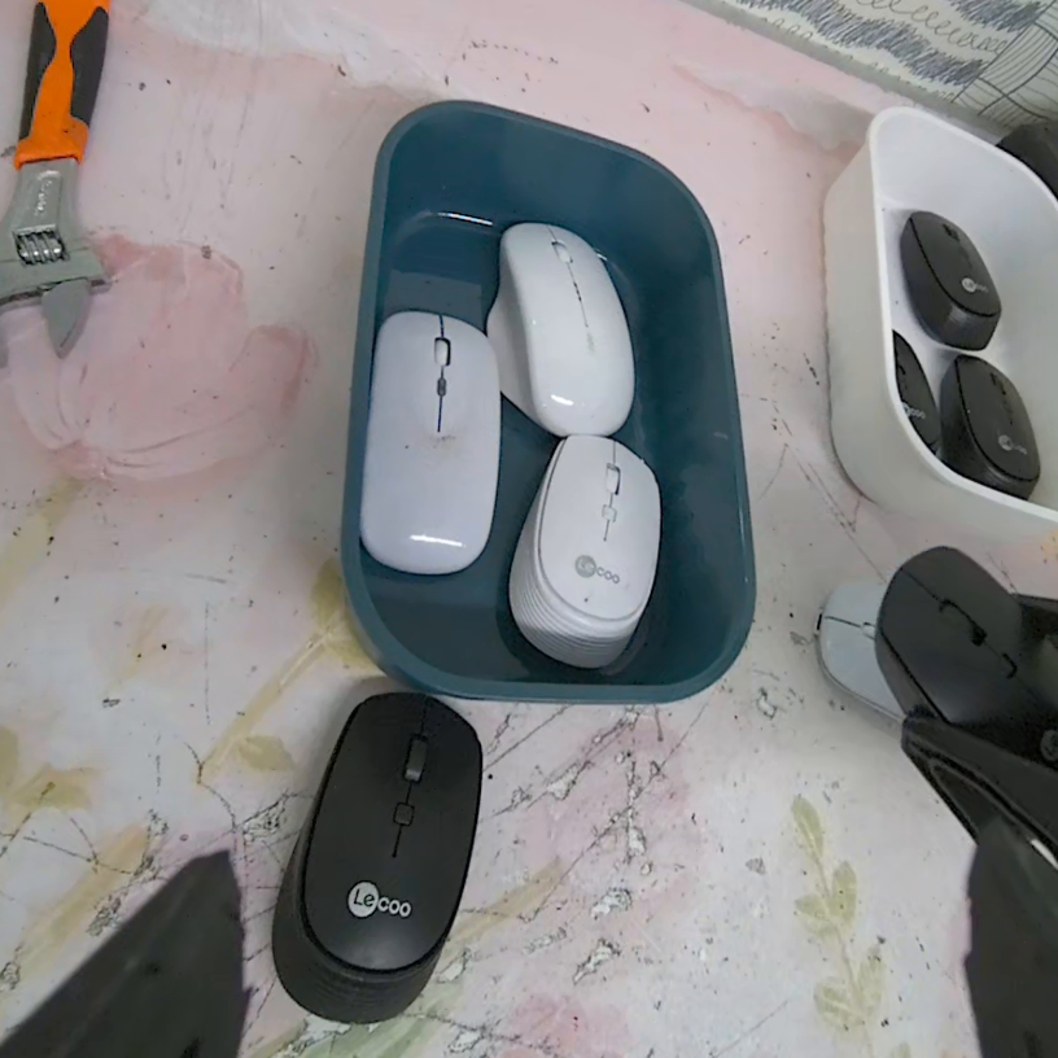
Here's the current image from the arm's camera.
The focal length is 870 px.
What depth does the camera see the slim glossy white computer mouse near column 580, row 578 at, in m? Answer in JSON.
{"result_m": 0.359}
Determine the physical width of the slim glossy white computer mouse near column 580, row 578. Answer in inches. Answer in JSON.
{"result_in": 2.3}
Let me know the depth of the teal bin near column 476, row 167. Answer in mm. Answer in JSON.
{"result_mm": 417}
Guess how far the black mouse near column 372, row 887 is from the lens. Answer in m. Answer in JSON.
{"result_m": 0.286}
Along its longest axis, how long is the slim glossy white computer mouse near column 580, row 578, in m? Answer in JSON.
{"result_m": 0.096}
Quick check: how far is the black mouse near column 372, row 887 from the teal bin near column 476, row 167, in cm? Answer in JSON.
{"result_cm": 28.7}
